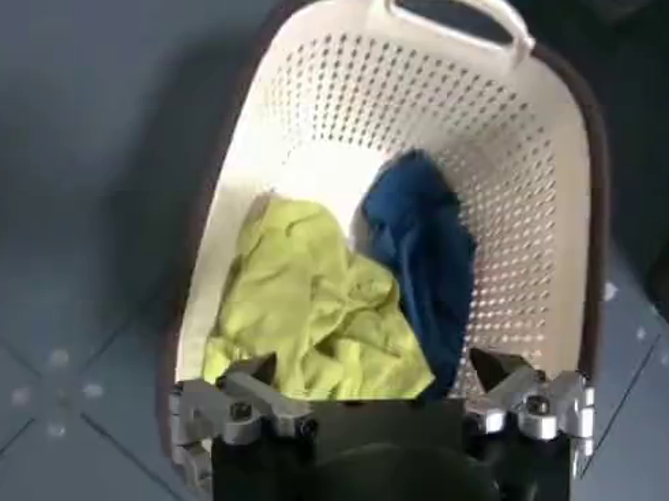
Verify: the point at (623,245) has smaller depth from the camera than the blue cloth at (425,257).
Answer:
no
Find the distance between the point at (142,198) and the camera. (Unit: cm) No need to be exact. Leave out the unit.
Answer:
57
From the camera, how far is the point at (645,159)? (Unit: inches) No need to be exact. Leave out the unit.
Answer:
28
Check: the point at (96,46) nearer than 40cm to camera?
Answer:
no
